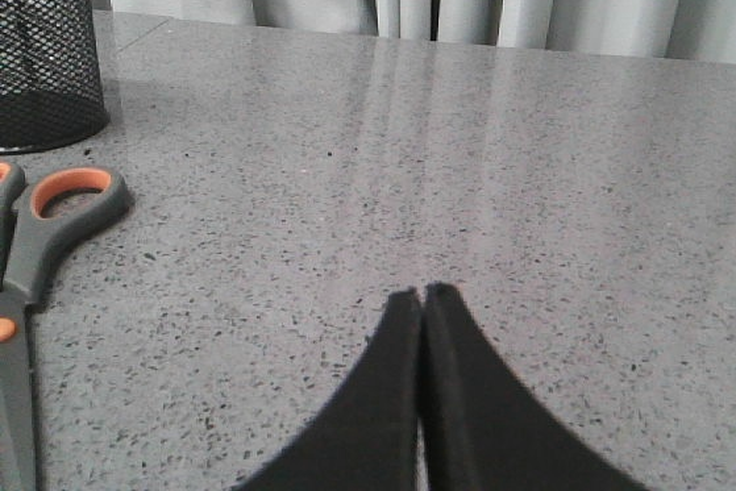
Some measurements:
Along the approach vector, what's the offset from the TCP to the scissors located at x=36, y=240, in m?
0.128 metres
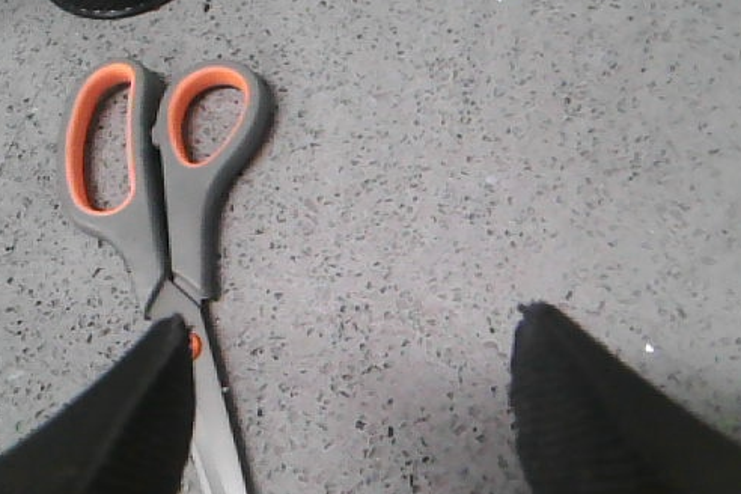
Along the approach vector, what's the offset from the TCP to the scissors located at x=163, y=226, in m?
0.131 metres
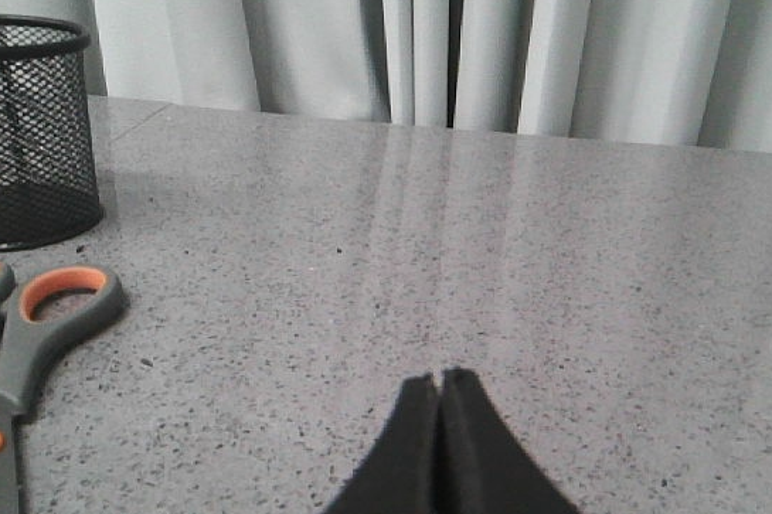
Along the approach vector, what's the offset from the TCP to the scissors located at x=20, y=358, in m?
0.118 metres
